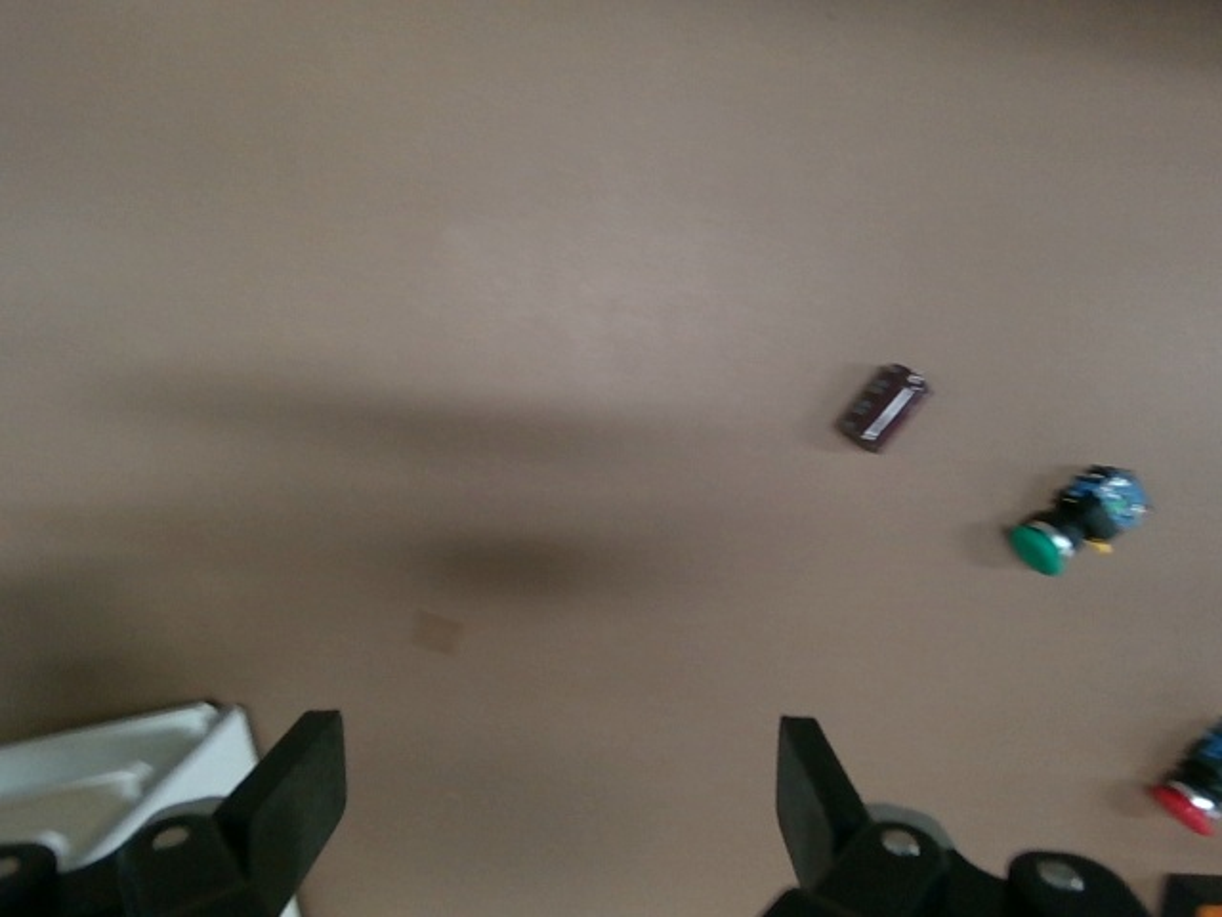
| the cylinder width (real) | 3.3 centimeters. |
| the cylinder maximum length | 5.5 centimeters. |
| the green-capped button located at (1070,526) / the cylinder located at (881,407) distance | 15.1 centimeters. |
